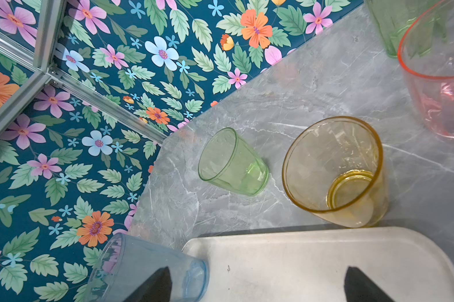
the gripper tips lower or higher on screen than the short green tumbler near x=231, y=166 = lower
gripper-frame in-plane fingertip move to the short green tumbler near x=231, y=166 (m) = 0.030 to the left; 0.029 down
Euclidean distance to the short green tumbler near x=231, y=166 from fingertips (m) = 0.176
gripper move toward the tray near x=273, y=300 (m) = 0.022 to the right; 0.148 down; 0.076 forward
